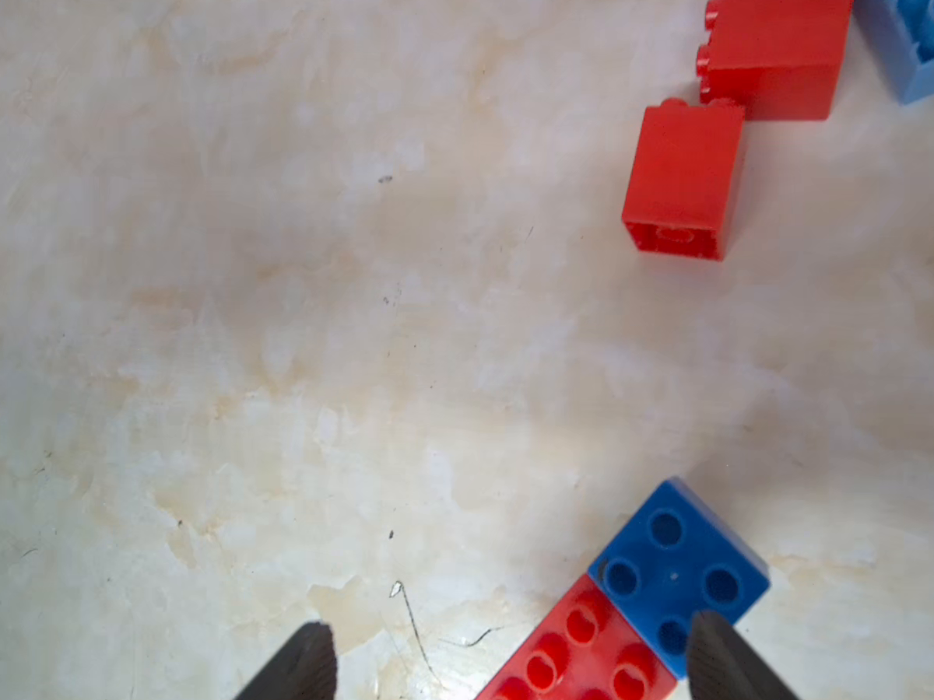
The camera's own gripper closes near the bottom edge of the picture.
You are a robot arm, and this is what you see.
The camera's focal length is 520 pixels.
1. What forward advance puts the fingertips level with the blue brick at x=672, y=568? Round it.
about 3 centimeters
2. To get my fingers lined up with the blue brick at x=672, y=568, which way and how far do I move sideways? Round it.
right by 4 centimeters
